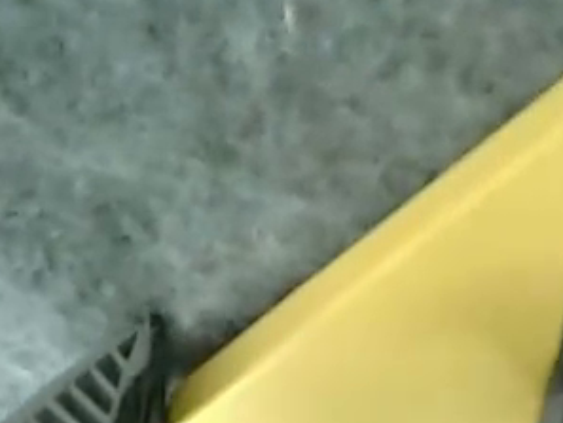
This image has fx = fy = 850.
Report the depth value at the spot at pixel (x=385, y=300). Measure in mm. 114 mm.
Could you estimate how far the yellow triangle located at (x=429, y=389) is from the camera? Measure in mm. 120 mm.
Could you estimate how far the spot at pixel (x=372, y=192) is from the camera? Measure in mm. 118 mm.
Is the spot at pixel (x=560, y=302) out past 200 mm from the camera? No.
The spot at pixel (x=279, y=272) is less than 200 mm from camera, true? Yes.
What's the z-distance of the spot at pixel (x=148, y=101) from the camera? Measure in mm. 111 mm.
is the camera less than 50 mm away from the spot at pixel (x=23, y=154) No.
